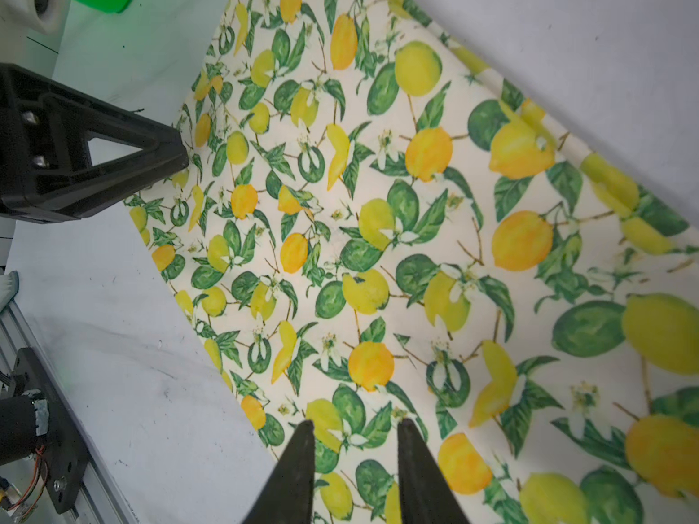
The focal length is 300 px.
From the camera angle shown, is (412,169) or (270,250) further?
(270,250)

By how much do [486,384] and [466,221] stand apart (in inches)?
2.64

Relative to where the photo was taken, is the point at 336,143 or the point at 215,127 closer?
the point at 336,143

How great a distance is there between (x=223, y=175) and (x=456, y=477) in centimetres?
22.1

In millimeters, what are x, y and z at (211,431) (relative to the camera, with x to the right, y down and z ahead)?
(-101, 117, 223)

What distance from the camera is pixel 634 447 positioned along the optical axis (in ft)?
0.34

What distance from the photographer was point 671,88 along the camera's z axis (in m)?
0.11

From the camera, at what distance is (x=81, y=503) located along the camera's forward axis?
12.17 inches

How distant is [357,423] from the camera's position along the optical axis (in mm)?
157

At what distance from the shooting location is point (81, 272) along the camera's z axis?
34.6 cm

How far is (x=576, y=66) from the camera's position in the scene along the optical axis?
0.13 m

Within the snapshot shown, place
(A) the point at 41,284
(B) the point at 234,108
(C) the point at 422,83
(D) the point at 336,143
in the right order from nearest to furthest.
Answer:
(C) the point at 422,83 → (D) the point at 336,143 → (B) the point at 234,108 → (A) the point at 41,284

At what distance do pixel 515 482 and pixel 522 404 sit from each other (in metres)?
0.03

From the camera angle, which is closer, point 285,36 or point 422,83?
point 422,83

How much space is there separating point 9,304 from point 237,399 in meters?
0.48

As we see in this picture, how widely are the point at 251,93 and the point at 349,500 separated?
24.2 cm

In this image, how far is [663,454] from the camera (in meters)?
0.10

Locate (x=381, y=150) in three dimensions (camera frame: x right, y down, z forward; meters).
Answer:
(0.016, -0.054, 0.155)

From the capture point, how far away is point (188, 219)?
24.1 cm

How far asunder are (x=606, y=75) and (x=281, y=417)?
0.23 meters

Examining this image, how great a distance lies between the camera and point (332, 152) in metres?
0.17

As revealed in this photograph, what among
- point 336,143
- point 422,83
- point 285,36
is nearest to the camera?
point 422,83

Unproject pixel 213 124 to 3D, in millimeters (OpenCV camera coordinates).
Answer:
(-104, -98, 232)
